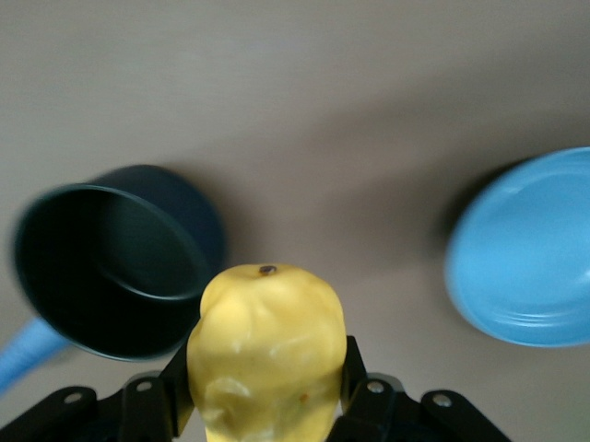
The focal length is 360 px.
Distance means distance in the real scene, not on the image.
Prompt: How far is pixel (337, 257) located from pixel (118, 246)?
Response: Just about 22.8 cm.

Prompt: Find how much deeper pixel (270, 179) is than pixel (244, 356) in this image.
Response: Around 22.0 cm, I think.

Prompt: Estimate depth: pixel (385, 133).
Response: Maybe 30.9 cm.

Prompt: Work out how far pixel (22, 58) is from the camera's viewpoint.
Response: Its depth is about 31.8 cm.

Prompt: What is the Euclidean distance between pixel (385, 133) and pixel (244, 356)?
Response: They're about 24.7 cm apart.

Prompt: From the camera, how far is pixel (34, 39)?
Response: It's about 31.1 cm away.

